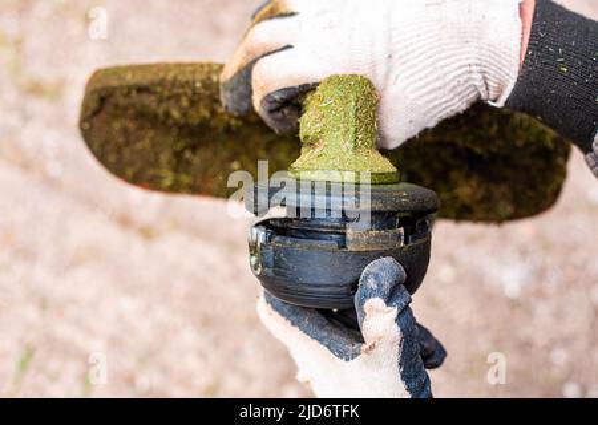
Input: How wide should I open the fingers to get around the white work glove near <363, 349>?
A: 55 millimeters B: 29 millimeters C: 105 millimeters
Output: C
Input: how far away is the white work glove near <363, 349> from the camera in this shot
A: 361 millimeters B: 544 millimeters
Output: B
